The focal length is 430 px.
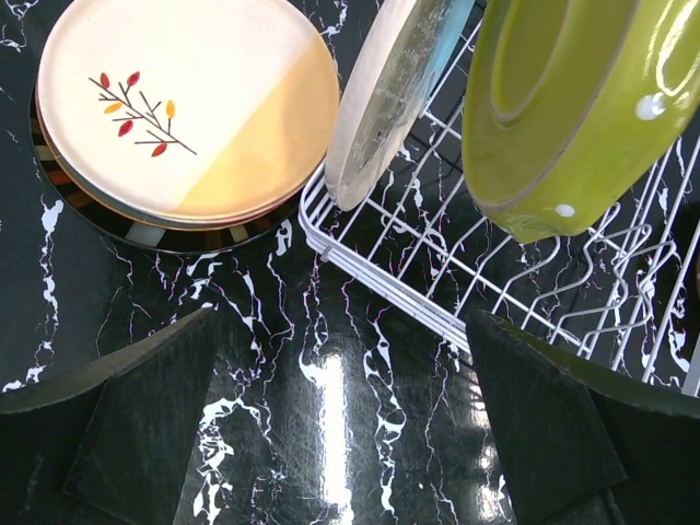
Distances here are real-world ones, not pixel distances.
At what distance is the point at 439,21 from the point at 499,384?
242mm

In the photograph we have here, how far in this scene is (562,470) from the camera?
0.086 meters

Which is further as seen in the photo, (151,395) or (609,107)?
(609,107)

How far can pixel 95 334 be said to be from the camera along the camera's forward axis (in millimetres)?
317

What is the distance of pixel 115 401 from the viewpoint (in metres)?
0.081

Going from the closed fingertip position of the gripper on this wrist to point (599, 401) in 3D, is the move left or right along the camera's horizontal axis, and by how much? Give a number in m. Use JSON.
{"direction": "right", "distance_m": 0.046}

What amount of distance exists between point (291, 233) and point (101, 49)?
0.629ft

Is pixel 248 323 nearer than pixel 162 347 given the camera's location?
No

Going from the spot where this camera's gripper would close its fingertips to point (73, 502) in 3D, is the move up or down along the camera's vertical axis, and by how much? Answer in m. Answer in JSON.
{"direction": "down", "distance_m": 0.021}

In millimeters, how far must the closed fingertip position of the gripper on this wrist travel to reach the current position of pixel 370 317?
224

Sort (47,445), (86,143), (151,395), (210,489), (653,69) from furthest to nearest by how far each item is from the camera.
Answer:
(210,489)
(86,143)
(653,69)
(151,395)
(47,445)

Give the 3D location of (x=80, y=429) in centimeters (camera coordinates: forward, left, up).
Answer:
(7.0, 4.5, -2.7)

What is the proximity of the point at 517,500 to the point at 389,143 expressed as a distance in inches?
11.71

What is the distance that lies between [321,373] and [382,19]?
0.848 ft

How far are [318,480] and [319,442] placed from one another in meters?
0.029

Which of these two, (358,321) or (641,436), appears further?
(358,321)

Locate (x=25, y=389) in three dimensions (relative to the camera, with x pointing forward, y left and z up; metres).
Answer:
(0.073, 0.057, -0.021)

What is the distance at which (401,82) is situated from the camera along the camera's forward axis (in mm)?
262

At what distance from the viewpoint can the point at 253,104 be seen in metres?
0.320

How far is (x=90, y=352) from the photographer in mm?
314

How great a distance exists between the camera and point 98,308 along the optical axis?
32.1cm

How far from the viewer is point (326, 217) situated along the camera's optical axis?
38.0 cm

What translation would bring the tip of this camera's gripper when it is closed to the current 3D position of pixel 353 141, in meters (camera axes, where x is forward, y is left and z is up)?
(0.088, -0.003, 0.089)

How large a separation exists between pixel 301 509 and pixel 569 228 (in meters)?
0.291

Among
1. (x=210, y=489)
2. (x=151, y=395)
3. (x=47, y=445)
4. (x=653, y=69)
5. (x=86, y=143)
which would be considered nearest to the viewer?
(x=47, y=445)

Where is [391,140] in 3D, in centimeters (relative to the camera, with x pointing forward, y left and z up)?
(35.3, -3.3, 10.4)

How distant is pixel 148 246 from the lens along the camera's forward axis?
0.313 m
